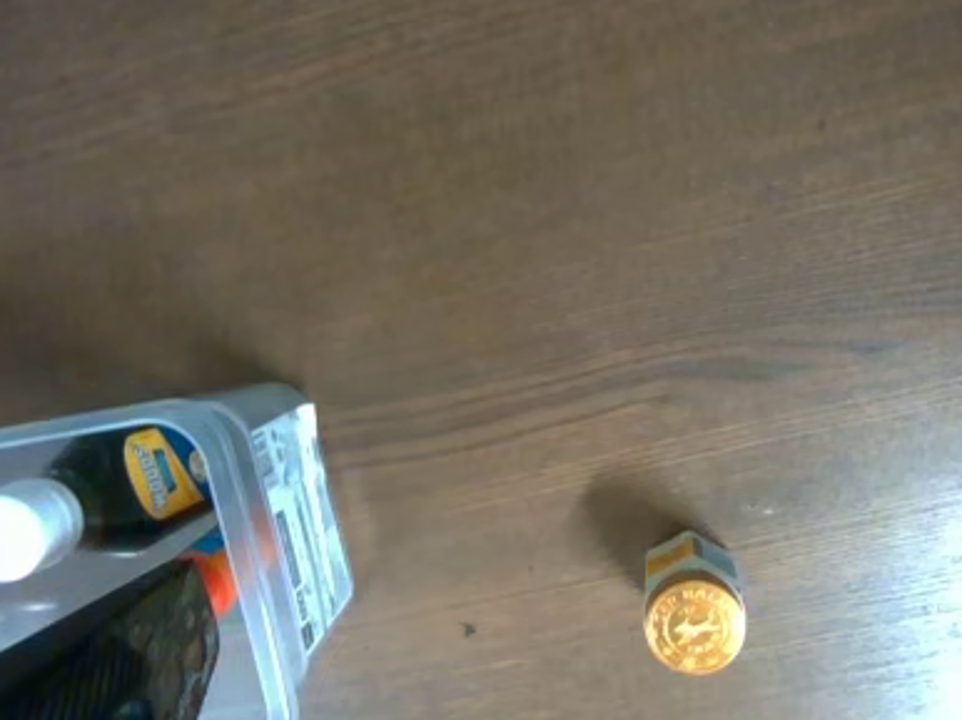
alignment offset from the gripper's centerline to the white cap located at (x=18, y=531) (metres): left by 0.187 / down by 0.100
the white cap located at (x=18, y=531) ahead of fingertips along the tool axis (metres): 0.130
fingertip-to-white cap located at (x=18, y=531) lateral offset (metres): left by 0.187
